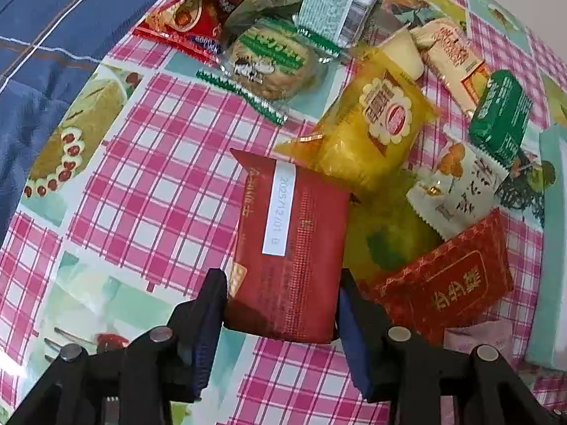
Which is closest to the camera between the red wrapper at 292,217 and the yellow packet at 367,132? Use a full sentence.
Looking at the red wrapper at 292,217 and the yellow packet at 367,132, the camera sits closer to the red wrapper.
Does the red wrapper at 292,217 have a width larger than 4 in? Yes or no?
no
